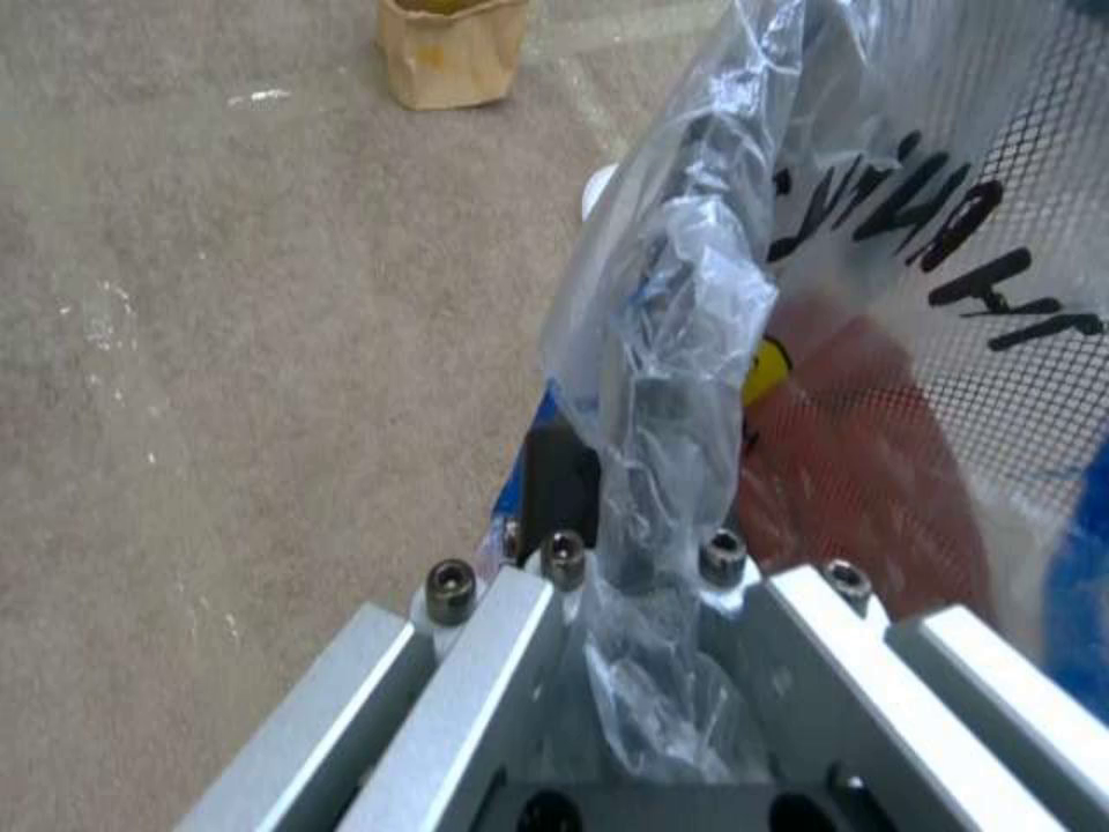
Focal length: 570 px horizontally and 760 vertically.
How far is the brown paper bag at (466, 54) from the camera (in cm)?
63.4
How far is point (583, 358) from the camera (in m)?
0.11
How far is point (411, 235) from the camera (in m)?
0.56
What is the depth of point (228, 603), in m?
0.39
